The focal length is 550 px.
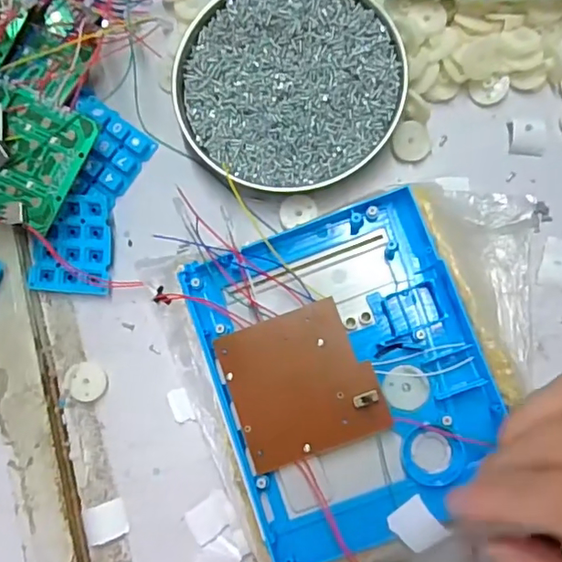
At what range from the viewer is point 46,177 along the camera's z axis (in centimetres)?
32.1

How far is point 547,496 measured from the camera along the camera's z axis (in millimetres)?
171

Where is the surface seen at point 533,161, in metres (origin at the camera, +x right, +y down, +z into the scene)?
(0.152, -0.072, 0.327)

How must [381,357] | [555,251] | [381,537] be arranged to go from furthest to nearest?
1. [555,251]
2. [381,357]
3. [381,537]

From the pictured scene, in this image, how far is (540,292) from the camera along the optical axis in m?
0.315

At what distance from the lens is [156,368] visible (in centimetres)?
33.3

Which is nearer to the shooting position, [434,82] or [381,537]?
[381,537]

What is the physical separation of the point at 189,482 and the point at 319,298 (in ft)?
0.442

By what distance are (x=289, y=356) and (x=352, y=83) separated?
16.7 centimetres

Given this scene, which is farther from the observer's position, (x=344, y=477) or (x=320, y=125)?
(x=320, y=125)

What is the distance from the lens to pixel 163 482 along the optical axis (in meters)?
0.323

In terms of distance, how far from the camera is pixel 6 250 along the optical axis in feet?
1.132

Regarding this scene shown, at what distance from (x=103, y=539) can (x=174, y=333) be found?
0.422 ft

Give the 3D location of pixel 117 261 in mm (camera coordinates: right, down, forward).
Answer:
(-102, -12, 347)

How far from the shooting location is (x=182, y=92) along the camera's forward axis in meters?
0.341

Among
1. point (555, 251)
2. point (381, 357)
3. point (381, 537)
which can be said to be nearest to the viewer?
point (381, 537)

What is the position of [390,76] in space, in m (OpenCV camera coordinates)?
(0.065, -0.120, 0.321)

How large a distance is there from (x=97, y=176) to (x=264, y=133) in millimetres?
107

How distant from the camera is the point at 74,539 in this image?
0.314m

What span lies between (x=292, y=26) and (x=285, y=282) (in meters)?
0.162

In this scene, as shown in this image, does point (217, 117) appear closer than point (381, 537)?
No

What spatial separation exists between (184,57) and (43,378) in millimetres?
213

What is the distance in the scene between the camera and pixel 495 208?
31.1 centimetres
